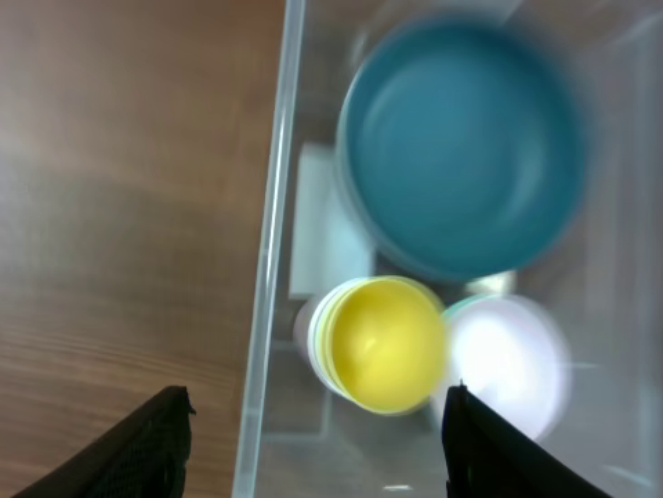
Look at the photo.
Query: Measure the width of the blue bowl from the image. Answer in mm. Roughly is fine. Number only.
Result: 186
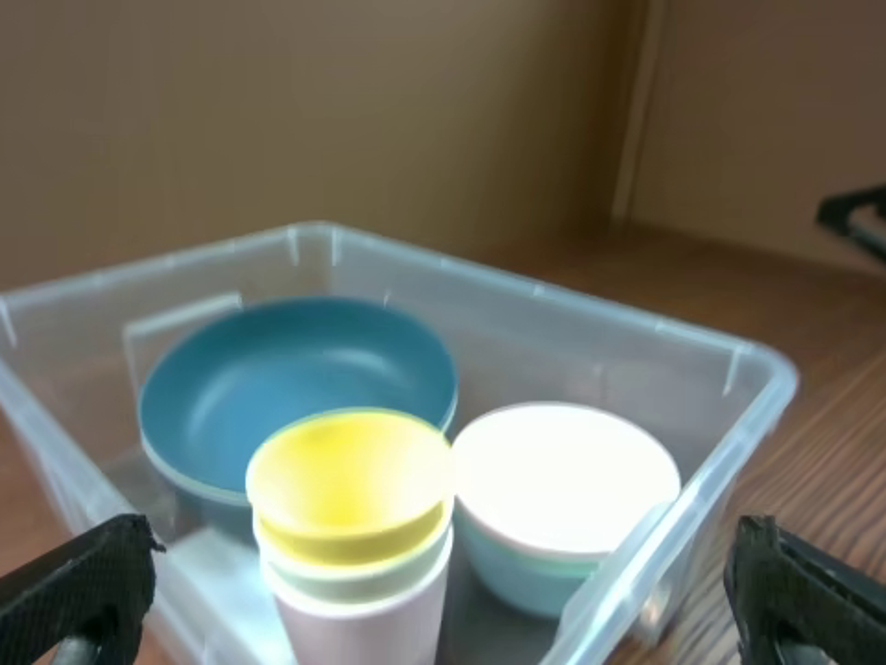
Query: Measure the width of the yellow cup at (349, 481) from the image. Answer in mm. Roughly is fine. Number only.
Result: 74
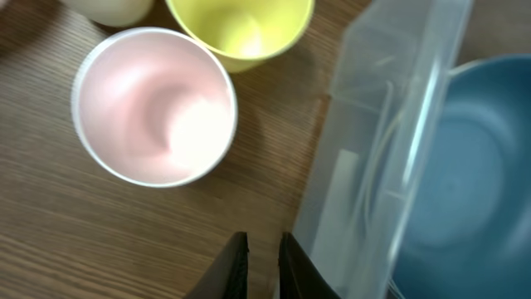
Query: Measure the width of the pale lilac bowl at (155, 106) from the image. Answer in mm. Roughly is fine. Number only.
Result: 82
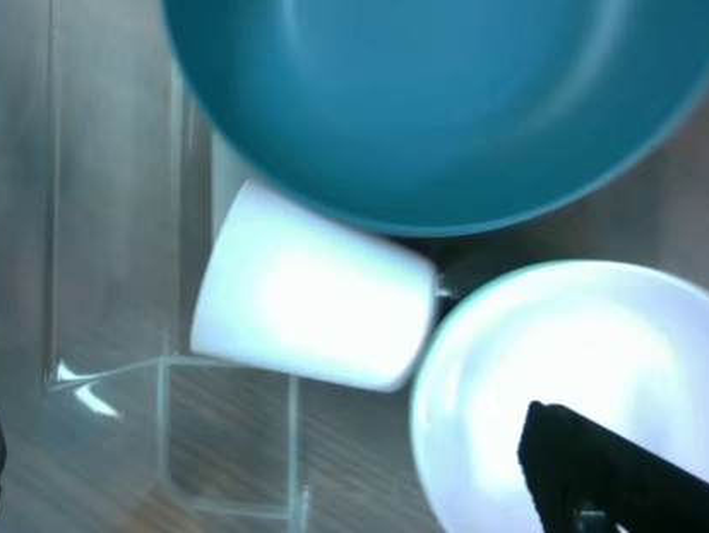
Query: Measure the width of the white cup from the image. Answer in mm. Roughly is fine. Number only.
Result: 59
